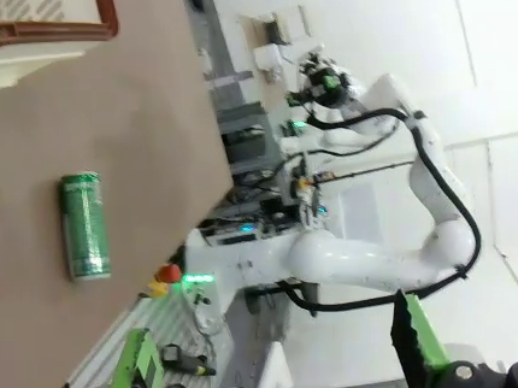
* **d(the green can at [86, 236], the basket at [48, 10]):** 27 cm.
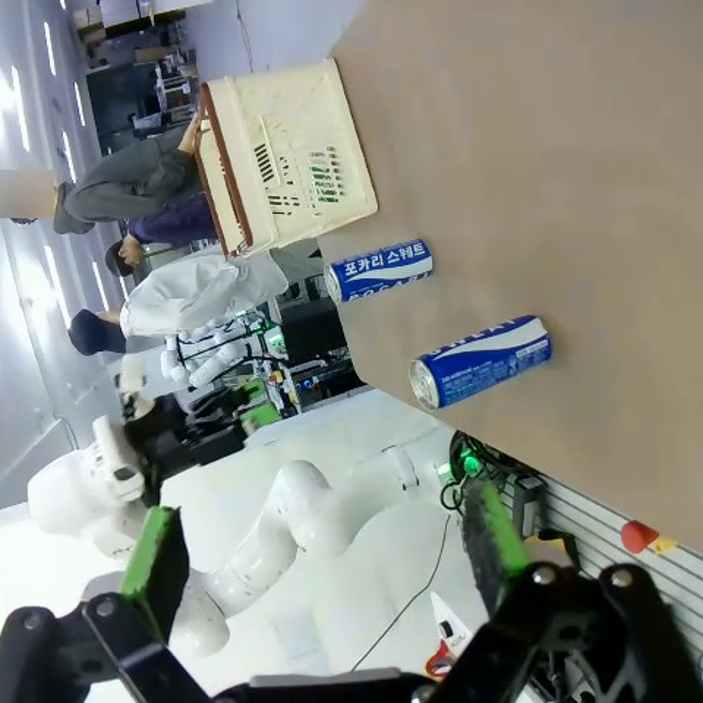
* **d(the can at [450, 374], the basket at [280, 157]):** 44 cm.
